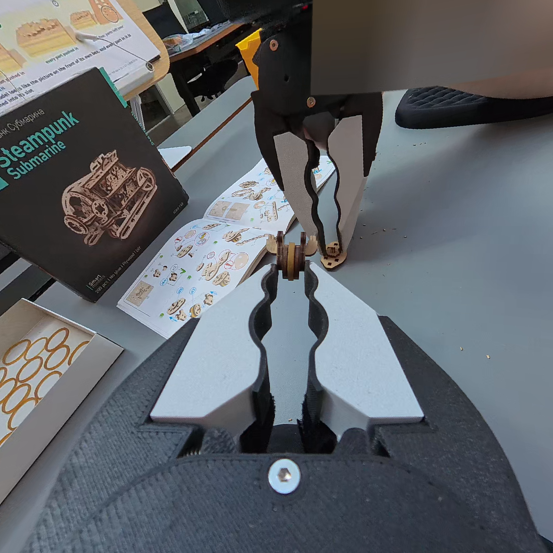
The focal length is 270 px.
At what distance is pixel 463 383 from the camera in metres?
0.147

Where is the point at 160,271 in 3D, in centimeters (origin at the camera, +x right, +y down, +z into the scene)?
(-12.9, -0.5, 31.6)

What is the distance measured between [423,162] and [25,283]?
1.896ft

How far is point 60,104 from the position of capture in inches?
11.17

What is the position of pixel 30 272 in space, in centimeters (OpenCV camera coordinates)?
(-38.6, -0.4, 45.4)

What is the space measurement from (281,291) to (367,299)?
7.7cm

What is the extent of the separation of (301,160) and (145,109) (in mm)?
5589

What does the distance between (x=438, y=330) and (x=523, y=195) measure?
0.154m

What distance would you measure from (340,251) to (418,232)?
0.072 meters

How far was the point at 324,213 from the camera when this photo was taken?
0.972 feet

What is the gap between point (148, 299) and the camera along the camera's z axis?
0.974ft

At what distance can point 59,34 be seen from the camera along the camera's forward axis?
0.412 m

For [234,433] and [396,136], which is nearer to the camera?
[234,433]

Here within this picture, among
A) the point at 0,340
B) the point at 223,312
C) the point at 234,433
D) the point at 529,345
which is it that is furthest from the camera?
the point at 0,340

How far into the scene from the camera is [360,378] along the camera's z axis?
7.0cm

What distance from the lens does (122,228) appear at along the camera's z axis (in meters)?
0.348

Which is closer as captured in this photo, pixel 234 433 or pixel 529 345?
pixel 234 433

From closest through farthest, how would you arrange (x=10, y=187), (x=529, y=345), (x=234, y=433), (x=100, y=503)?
1. (x=100, y=503)
2. (x=234, y=433)
3. (x=529, y=345)
4. (x=10, y=187)

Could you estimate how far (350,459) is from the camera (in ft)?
0.163

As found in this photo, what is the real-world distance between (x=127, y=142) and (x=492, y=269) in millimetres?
396

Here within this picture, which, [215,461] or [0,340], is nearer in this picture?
[215,461]

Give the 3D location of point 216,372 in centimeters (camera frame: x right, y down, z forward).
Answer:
(-1.6, 2.7, 7.5)

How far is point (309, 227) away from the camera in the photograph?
0.750 ft
